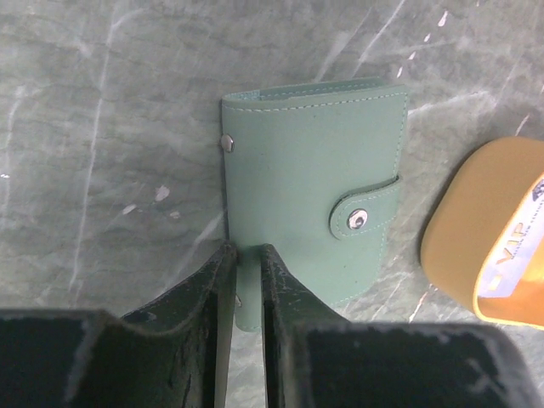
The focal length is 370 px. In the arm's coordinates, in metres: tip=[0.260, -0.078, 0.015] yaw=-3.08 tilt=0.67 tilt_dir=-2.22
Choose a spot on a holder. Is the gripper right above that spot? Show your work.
Holder: pixel (304, 188)
Where the gripper would land: (237, 237)
Offset right in the image ≈ 0.018 m
Offset up in the image ≈ 0.027 m
Image right, in the arm's axes = (cos(yaw), sin(yaw)) = (cos(-3.08), sin(-3.08)) = (-0.998, -0.062)
Image up, in the arm's axes = (-sin(yaw), cos(yaw)) = (0.062, -0.998)
Move = offset right * image right + offset up * image up = 0.018 * (-0.998, -0.062) + 0.027 * (0.062, -0.998) = (-0.016, -0.028) m
New position = tip + move = (0.260, -0.078) + (-0.016, -0.028) = (0.244, -0.106) m
Length of the move = sqrt((-0.016)^2 + (-0.028)^2) = 0.032 m
Lined up (within 0.02 m)? 0.032 >= 0.02, so no
